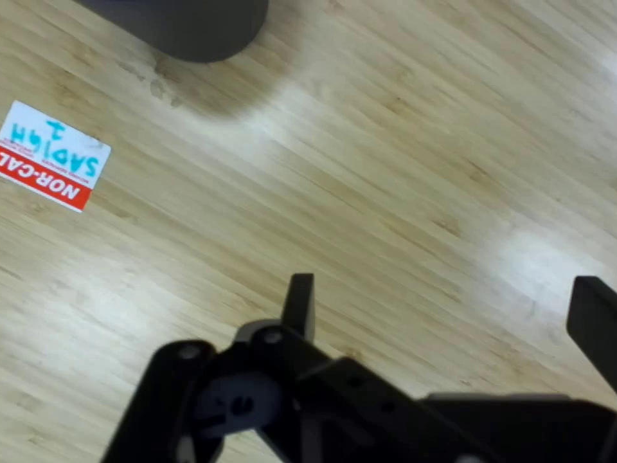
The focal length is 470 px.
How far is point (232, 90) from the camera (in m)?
0.243
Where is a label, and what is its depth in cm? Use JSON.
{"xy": [46, 156], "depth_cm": 23.8}
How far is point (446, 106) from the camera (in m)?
0.254
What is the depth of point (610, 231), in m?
0.273
